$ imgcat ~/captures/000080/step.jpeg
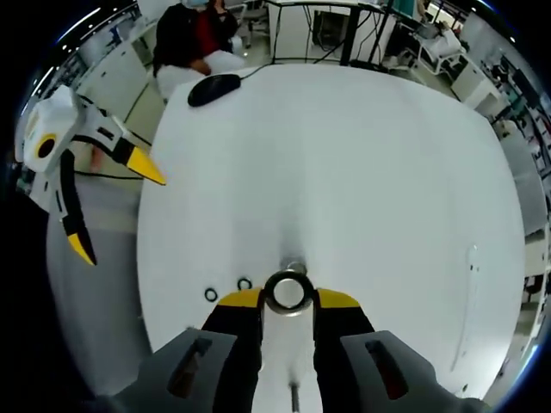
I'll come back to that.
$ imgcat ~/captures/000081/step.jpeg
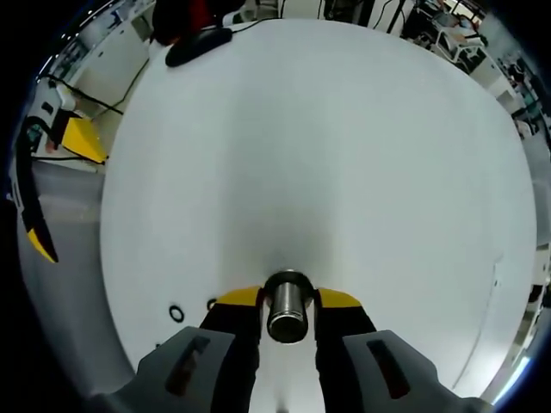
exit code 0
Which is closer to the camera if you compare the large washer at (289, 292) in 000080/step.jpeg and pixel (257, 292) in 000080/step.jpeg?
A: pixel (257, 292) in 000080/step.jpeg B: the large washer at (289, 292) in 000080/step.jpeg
A
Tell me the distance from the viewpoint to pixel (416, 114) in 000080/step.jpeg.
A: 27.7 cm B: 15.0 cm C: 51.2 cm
A
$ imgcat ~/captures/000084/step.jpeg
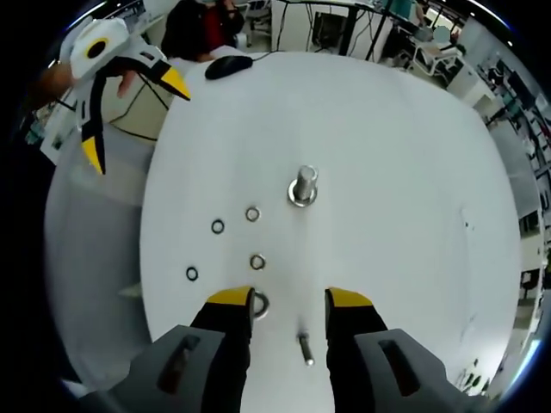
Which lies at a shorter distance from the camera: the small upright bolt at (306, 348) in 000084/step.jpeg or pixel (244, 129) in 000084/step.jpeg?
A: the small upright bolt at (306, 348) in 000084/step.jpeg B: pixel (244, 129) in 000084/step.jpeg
A
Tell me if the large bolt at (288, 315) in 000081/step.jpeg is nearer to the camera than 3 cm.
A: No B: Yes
A
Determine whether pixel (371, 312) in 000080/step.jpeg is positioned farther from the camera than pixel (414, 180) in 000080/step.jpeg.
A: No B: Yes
A
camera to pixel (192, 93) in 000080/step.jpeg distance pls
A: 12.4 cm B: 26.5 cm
B
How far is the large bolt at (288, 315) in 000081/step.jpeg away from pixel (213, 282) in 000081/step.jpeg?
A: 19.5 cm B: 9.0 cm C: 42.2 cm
B
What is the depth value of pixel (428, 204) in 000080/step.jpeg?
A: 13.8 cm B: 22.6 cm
B
